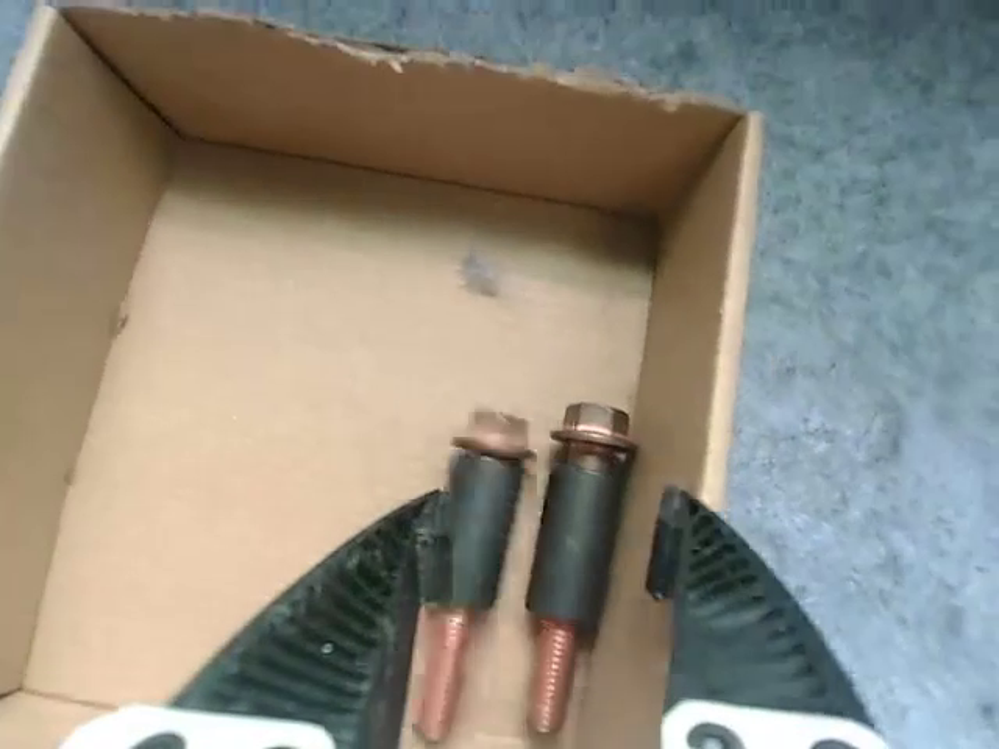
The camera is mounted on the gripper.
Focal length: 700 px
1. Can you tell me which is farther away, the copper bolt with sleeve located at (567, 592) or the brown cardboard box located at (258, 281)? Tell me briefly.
Probably the brown cardboard box.
